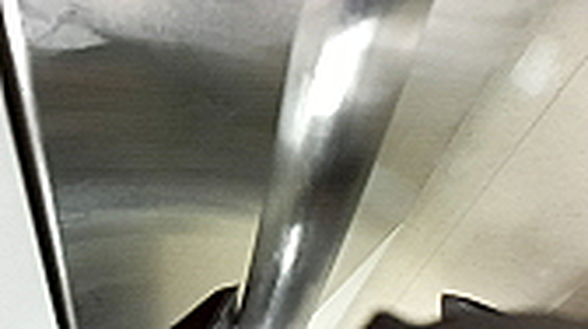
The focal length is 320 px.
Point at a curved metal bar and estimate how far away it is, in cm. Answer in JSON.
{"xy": [358, 33], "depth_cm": 8.2}
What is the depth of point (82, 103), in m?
0.109
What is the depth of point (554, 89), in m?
0.653
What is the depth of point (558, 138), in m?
0.658
